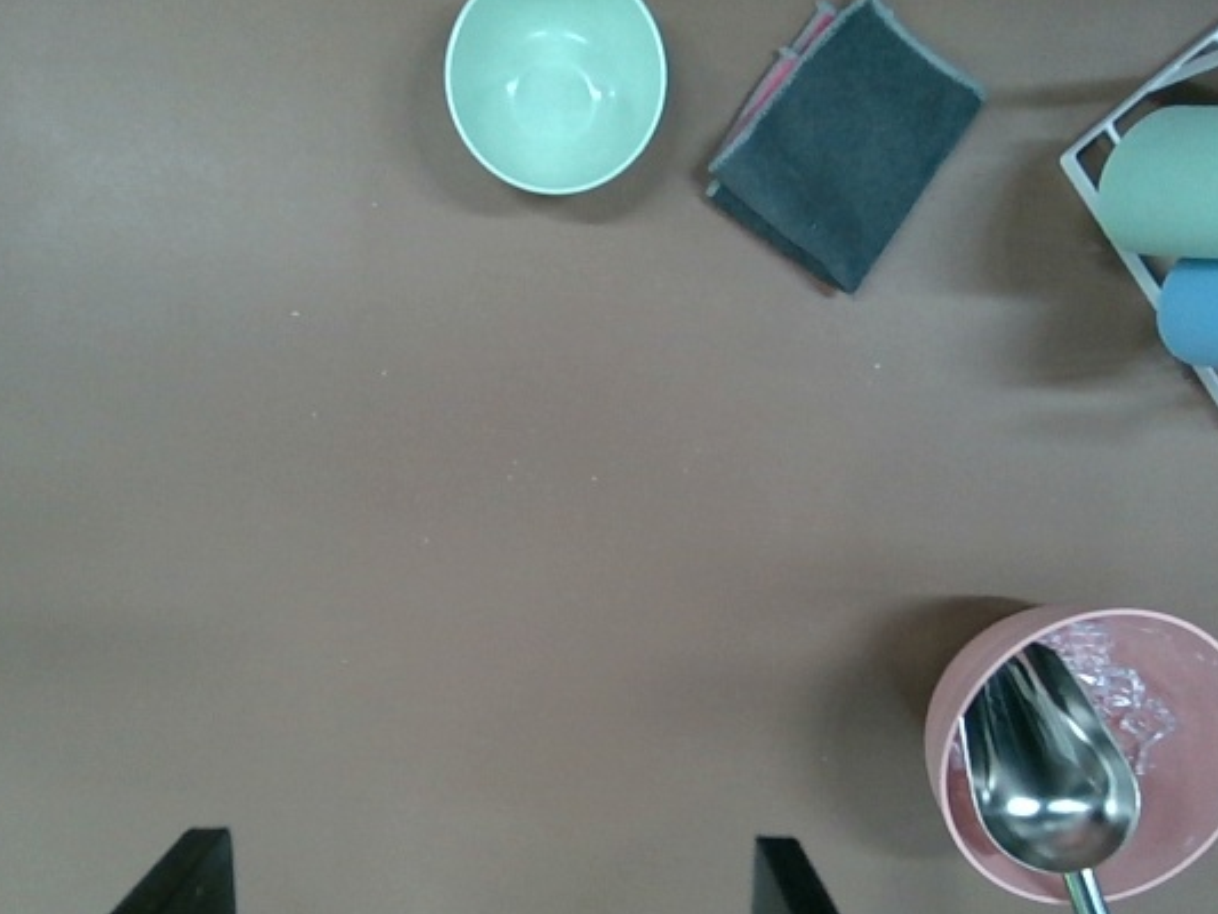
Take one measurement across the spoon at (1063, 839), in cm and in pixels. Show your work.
Actual size ~ 8.3 cm
Edges: (1022, 863), (1140, 797)
Size in pixels = sqrt((1140 - 1022)**2 + (863 - 797)**2) = 135 px
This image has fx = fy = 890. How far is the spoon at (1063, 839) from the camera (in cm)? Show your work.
Distance = focal length * actual size / size in pixels = 890 * 8.3 / 135 = 54.7 cm
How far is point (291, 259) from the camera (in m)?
0.546
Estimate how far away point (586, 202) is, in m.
0.544
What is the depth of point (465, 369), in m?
0.564
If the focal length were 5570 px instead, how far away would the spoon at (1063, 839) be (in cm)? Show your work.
Distance = focal length * actual size / size in pixels = 5570 * 8.3 / 135 = 342.5 cm
